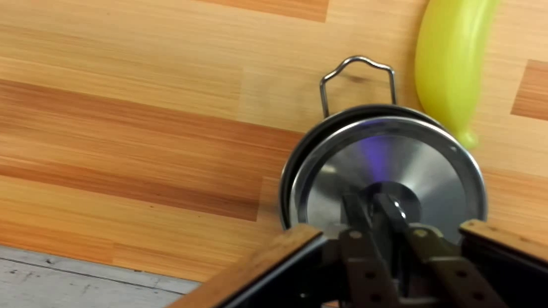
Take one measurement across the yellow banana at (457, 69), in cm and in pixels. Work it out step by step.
Actual span ≈ 3.3 cm
Endpoints: (414, 62), (481, 74)
Span in pixels = sqrt((481 - 414)^2 + (74 - 62)^2) = 68 px
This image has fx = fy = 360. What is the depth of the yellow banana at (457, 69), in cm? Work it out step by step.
Depth = focal length * actual span / span in pixels = 360 * 3.3 / 68 = 17.5 cm
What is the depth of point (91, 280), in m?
0.228
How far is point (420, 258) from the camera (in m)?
0.110
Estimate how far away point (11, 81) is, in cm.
22.2
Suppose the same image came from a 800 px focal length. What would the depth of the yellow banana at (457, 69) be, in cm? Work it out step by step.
Depth = focal length * actual span / span in pixels = 800 * 3.3 / 68 = 38.8 cm
